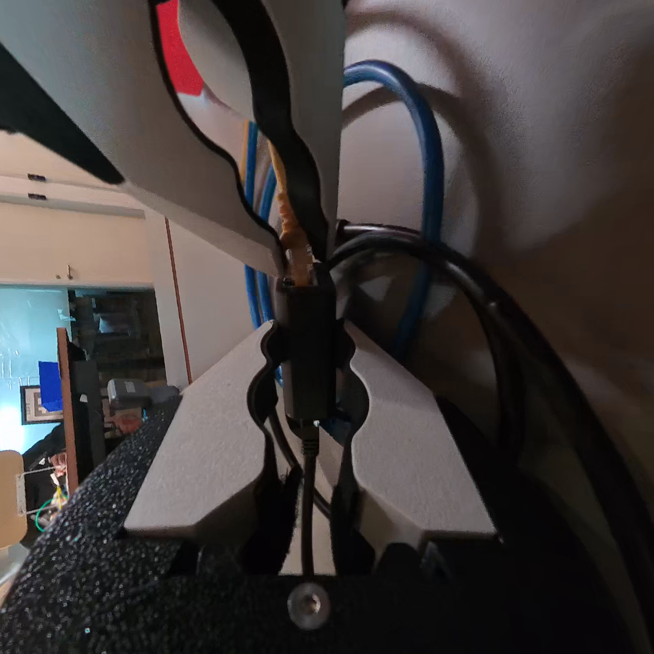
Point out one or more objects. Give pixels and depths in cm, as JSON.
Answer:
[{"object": "slim black adapter block", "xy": [308, 351], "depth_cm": 12.6}]

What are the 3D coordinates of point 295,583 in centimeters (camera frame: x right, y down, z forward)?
(-0.5, 3.8, 4.8)

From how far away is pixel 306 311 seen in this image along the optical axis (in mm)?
121

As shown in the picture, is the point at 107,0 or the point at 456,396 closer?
the point at 107,0

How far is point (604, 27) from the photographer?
0.297ft

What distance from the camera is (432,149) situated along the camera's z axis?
120mm

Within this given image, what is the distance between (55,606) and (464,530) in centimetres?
6.7

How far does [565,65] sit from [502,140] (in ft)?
0.06

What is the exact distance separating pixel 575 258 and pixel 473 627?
85mm

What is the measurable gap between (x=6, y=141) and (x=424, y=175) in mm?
5342

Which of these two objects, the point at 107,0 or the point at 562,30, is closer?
the point at 107,0

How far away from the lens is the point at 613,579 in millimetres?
84

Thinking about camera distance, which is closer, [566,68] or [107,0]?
[107,0]

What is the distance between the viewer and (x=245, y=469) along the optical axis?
0.07 meters

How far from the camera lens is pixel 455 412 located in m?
0.09

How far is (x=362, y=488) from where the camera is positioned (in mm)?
67

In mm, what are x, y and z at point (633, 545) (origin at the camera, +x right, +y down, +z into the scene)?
(65, 48, 75)

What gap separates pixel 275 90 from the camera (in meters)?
0.09
